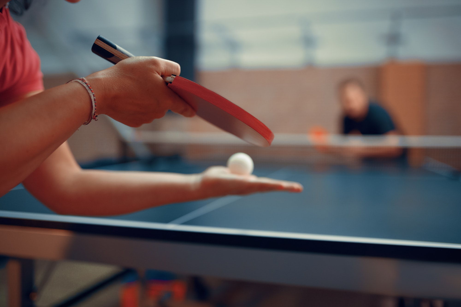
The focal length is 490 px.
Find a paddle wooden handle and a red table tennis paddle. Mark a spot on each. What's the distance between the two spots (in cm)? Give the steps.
Paddle wooden handle: at (115, 53), depth ≈ 55.9 cm
Red table tennis paddle: at (202, 100), depth ≈ 56.2 cm
Difference across the image ≈ 11.3 cm
Depth difference = 56.2 - 55.9 = 0.3 cm
Straight-line distance = √(difference across the image² + depth difference²) = √(11.3² + 0.3²) = 11.3 cm
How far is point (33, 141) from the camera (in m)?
0.470
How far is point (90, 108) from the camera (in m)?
0.501
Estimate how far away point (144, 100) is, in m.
0.534
